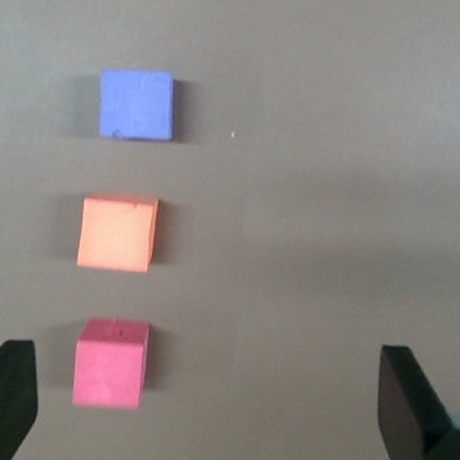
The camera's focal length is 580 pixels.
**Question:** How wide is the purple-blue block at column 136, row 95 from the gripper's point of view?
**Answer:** about 6.1 cm

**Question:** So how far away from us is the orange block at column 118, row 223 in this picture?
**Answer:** about 51.5 cm

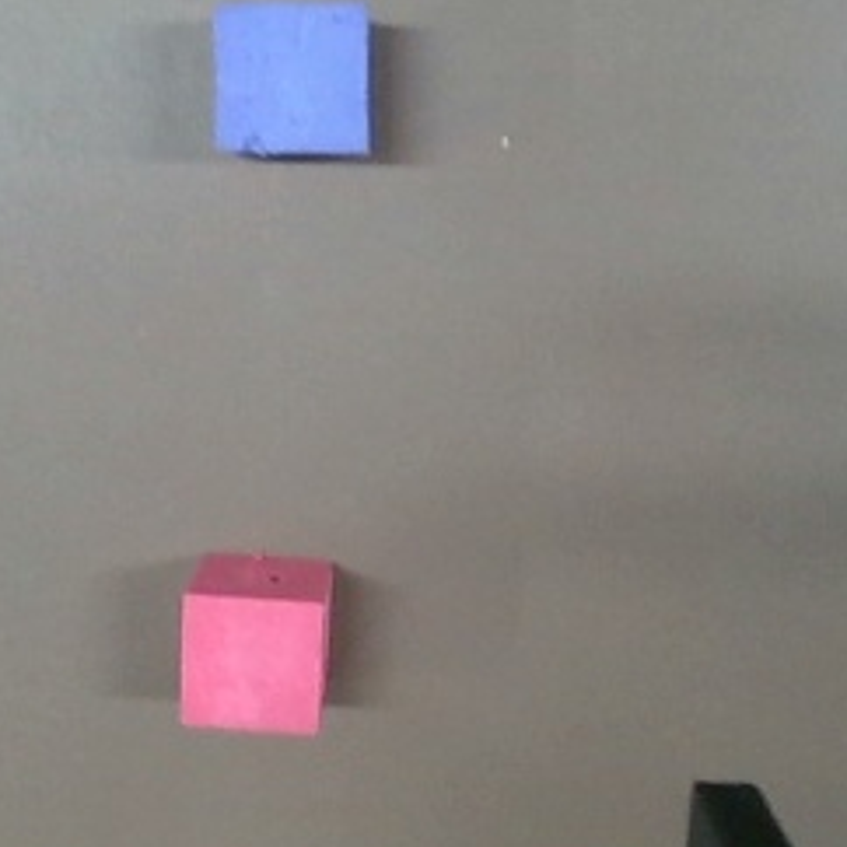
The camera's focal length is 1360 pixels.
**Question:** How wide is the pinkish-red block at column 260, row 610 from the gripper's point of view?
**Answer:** about 6.1 cm

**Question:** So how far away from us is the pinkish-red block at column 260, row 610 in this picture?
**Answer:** about 56.8 cm

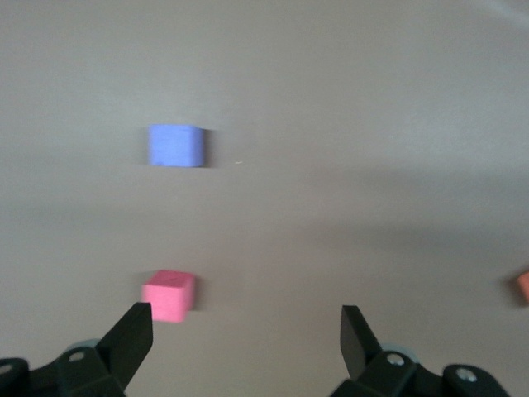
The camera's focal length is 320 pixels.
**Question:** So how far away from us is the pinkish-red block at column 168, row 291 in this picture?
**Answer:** about 49.2 cm

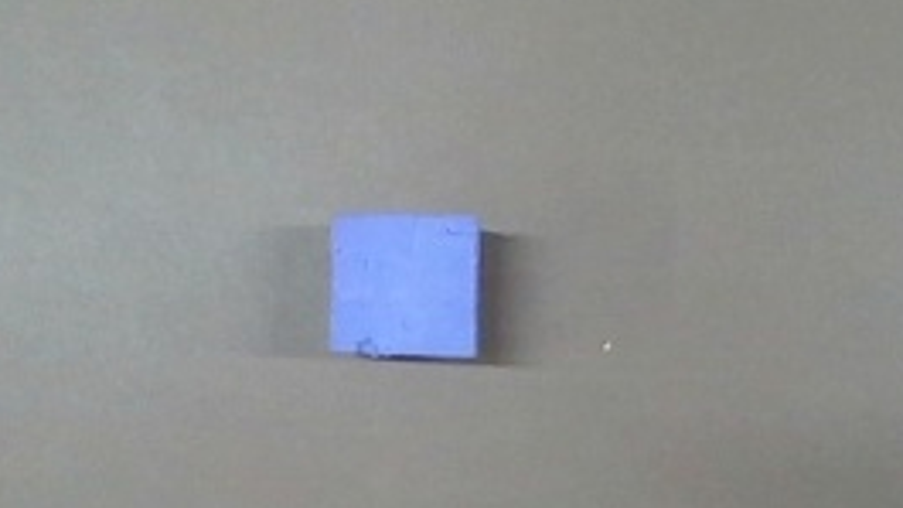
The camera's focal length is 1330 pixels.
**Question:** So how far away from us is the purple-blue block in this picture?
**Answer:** about 55.2 cm

